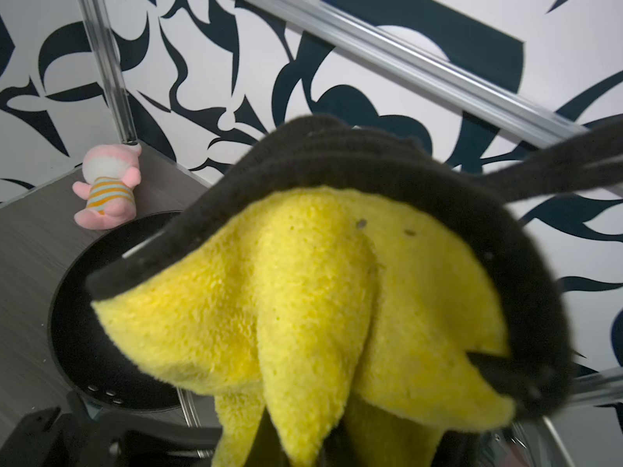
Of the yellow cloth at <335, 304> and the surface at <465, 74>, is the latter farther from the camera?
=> Yes
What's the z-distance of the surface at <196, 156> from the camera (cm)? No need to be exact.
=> 66 centimetres
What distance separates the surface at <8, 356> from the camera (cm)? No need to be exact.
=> 38 centimetres
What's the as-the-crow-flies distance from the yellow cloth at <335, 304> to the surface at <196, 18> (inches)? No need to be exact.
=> 22 inches
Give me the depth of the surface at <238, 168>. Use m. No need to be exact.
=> 0.08 metres
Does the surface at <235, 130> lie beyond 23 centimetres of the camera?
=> Yes
